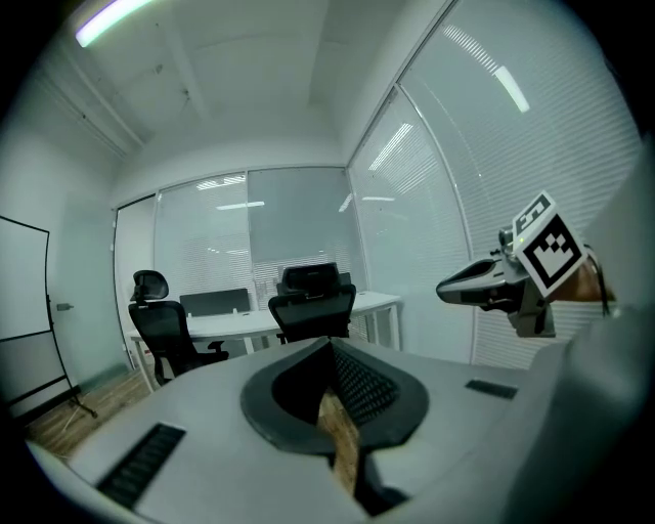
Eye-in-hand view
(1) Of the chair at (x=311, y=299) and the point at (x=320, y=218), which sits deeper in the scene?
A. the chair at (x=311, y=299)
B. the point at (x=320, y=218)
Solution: B.
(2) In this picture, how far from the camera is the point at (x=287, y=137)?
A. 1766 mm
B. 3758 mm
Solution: A.
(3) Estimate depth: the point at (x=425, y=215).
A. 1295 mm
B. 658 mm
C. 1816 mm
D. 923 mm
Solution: D.
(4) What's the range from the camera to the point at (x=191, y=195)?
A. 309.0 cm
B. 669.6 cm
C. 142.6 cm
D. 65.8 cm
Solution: C.
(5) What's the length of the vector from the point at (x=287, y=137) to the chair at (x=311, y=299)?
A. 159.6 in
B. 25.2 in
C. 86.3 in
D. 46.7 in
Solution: C.
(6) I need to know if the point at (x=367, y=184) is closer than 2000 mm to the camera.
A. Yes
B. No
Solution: A.
